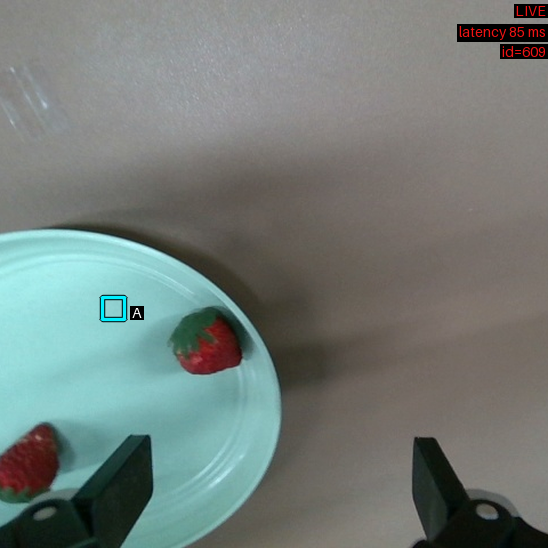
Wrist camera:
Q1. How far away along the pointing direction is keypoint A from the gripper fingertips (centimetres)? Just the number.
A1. 6.6

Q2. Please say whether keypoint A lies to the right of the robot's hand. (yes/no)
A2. No.

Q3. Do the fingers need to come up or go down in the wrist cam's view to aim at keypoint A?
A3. up

